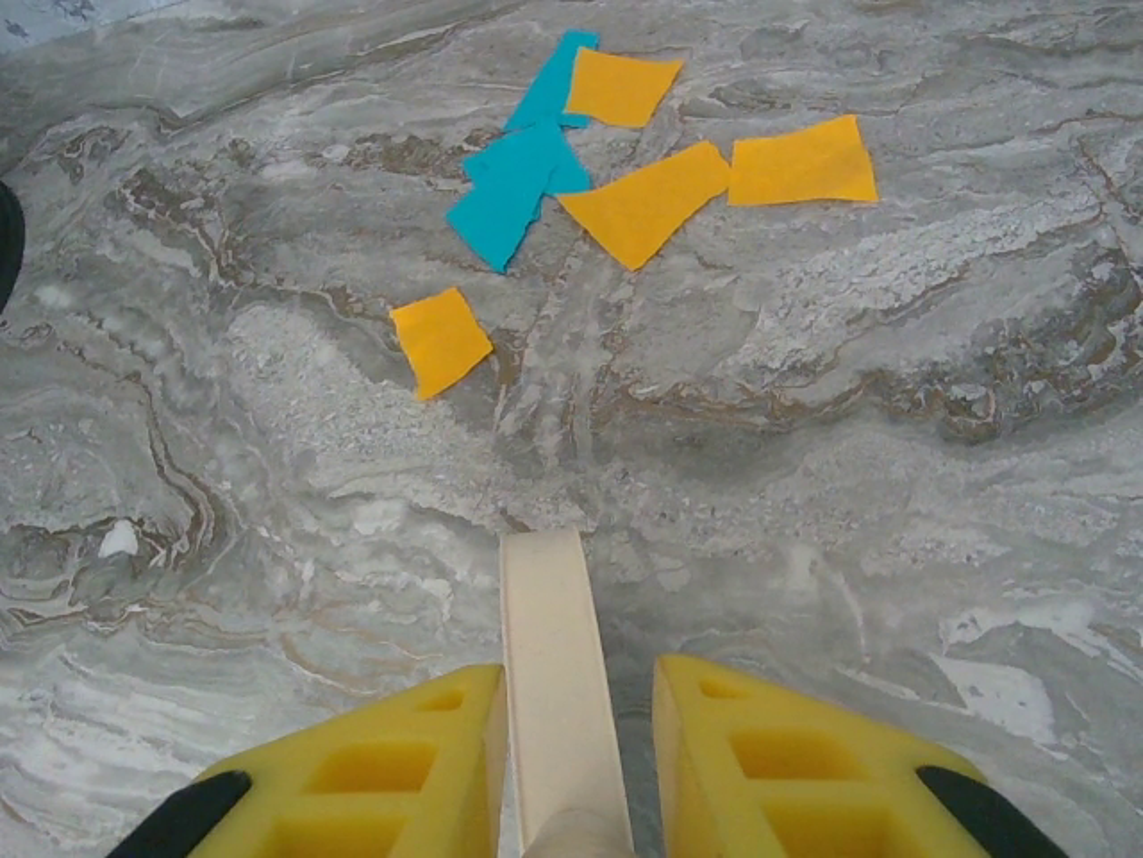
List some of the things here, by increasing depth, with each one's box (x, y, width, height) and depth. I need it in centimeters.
1. orange fabric piece: [729, 114, 150, 92]; 31.2 cm
2. orange fabric piece: [391, 288, 102, 112]; 32.3 cm
3. orange fabric piece: [557, 141, 173, 129]; 32.4 cm
4. teal fabric piece: [446, 163, 106, 110]; 34.2 cm
5. teal fabric piece: [463, 122, 128, 73]; 35.7 cm
6. orange fabric piece: [564, 48, 120, 81]; 36.1 cm
7. teal fabric piece: [505, 30, 95, 100]; 37.1 cm

